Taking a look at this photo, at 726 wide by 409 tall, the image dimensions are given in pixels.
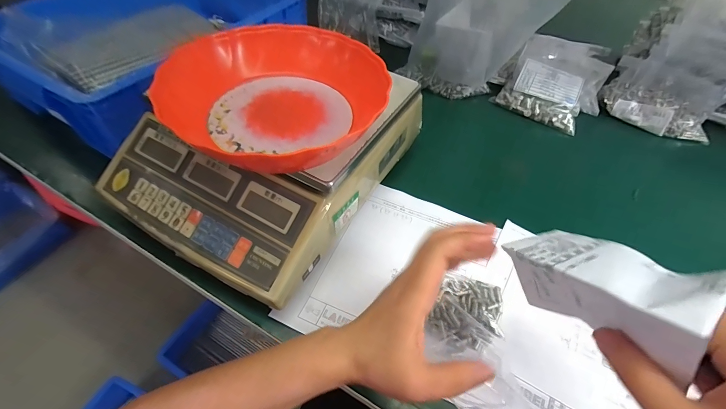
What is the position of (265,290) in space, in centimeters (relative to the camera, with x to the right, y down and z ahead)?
(-9.0, 7.9, 30.6)

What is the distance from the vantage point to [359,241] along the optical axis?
15.79 inches

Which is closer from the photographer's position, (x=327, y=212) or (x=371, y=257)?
(x=327, y=212)

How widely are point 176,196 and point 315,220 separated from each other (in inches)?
5.97

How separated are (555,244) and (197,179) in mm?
336

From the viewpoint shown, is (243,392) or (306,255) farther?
(306,255)

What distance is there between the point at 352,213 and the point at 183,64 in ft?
0.72

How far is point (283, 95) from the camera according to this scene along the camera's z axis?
1.208 feet

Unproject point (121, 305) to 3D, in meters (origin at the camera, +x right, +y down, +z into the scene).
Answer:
(-0.802, 0.336, 1.106)

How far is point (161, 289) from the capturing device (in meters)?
1.14

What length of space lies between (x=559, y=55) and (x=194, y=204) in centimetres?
61.5

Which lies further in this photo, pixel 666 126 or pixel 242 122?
pixel 666 126

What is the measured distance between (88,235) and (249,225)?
1.02 meters

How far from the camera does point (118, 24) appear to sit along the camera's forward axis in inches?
20.65

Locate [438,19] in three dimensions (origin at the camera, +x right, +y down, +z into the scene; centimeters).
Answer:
(10.9, -26.8, 48.2)

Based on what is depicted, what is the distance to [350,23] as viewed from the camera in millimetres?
655

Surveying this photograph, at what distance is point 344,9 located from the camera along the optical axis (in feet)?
2.13

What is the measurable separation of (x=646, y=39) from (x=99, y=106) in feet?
2.71

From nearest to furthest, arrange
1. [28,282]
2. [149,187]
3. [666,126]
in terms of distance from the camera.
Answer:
[149,187], [666,126], [28,282]

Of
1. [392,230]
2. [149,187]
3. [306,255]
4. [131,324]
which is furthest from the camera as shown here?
[131,324]

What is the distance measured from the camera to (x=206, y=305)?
929 mm

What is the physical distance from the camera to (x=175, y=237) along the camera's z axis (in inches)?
13.13

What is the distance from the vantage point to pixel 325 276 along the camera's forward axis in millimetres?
369
